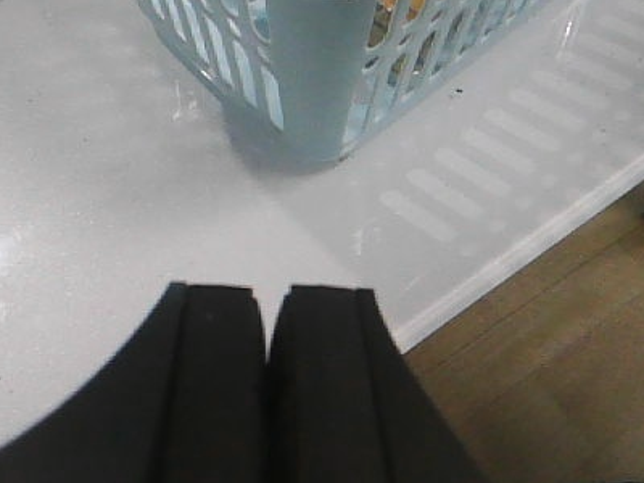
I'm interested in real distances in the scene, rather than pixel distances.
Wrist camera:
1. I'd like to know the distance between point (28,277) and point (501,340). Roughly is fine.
94 centimeters
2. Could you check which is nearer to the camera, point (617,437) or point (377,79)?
point (377,79)
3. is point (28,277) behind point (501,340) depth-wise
no
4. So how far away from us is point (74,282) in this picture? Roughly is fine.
38 centimeters
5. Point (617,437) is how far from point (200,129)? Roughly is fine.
94 centimeters
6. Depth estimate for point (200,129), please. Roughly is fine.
42 centimeters
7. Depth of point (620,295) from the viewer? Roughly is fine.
125 centimeters
